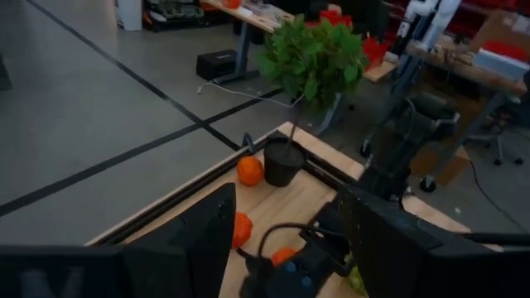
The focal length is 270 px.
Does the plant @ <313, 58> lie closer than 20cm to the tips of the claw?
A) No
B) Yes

A

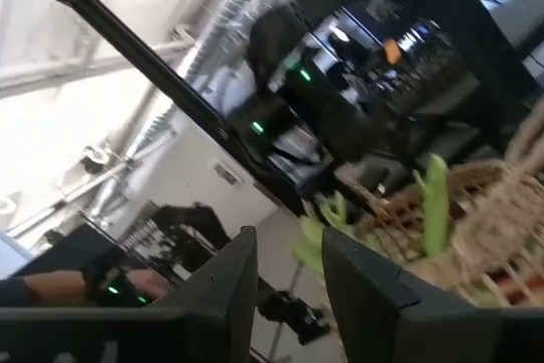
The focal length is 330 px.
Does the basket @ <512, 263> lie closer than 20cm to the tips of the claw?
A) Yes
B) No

B

